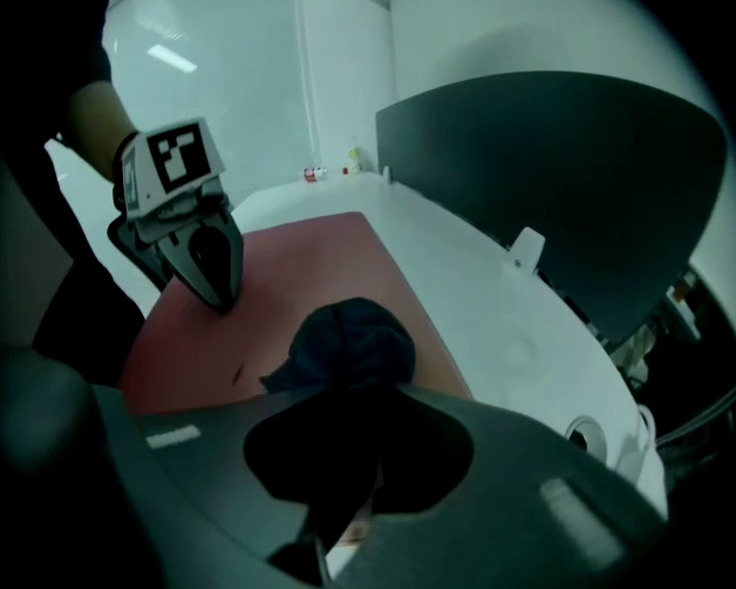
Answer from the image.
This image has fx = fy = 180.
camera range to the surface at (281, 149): 0.647 m
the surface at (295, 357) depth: 0.113 m
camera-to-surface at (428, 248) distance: 0.238 m
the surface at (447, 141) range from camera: 0.251 m
